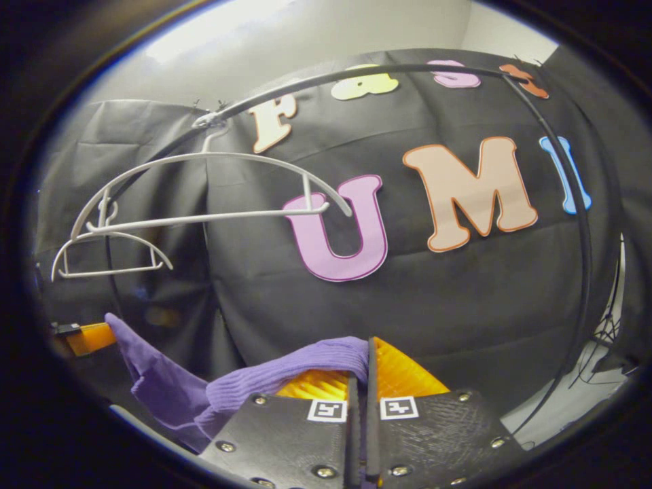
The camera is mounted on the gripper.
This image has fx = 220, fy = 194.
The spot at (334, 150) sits 57.9 cm from the camera.
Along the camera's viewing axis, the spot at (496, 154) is 39.5 cm out.
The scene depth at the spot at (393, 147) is 50.9 cm.
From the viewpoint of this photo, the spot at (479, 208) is 42.9 cm away.
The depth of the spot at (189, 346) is 53.1 cm.
